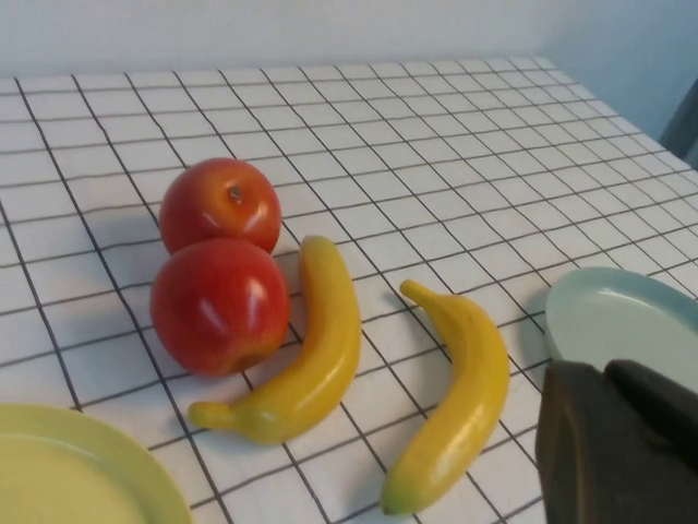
farther-by pixel (104, 374) vs pixel (637, 491) ... 315mm
farther-by pixel (349, 238) vs pixel (145, 420) ... 148mm
sensor-to-pixel (311, 468) distance ... 367mm
range to pixel (26, 448) ... 340mm
